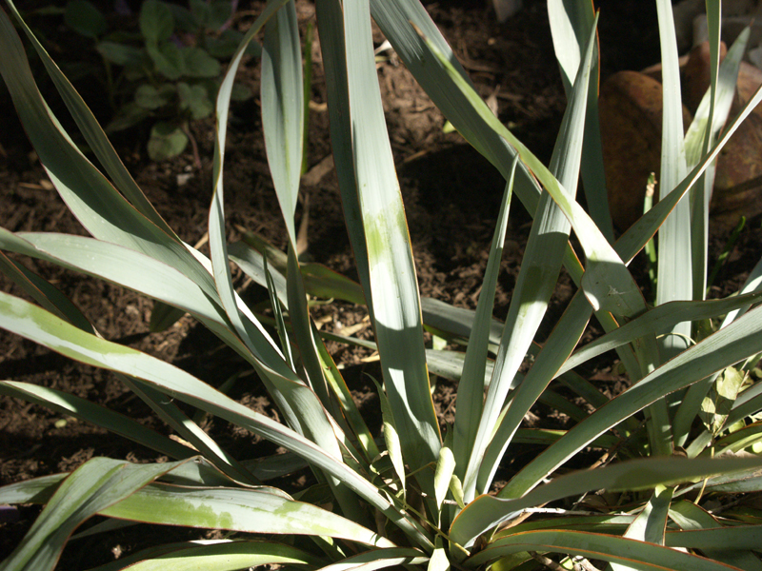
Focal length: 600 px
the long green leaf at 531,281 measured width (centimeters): 2.4
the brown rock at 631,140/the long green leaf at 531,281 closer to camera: long green leaf
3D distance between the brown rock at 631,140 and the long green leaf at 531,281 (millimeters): 369
